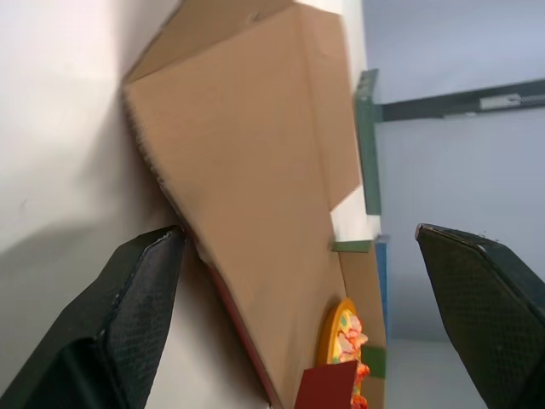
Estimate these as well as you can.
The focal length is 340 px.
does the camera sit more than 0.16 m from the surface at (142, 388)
no
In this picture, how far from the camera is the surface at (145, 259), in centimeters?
7.1 cm
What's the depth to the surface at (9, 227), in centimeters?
7.9 cm
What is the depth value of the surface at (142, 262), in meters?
0.070 m
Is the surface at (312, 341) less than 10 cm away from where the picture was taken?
no
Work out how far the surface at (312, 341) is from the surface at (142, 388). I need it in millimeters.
233 mm
